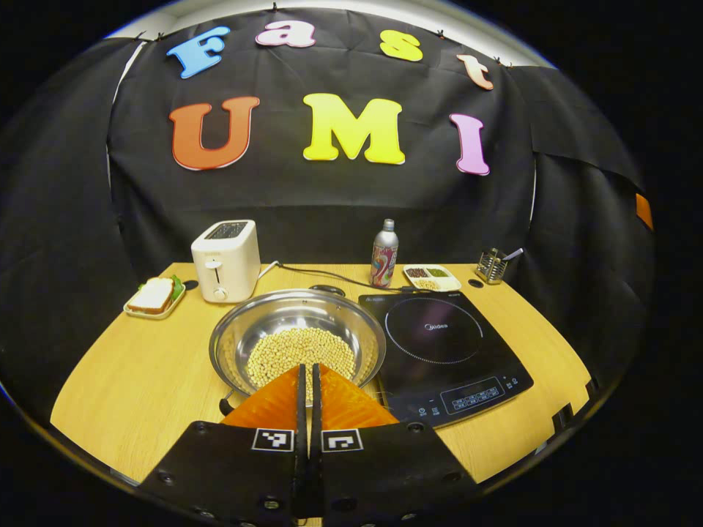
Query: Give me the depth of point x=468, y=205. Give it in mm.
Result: Roughly 807 millimetres.
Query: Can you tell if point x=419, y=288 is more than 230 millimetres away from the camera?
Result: yep
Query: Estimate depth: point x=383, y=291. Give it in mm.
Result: 582 millimetres or so.
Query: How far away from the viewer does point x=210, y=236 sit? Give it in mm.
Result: That's 464 millimetres.
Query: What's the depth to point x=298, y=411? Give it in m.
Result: Point x=298, y=411 sits about 0.08 metres away.
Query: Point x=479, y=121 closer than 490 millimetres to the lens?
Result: nope
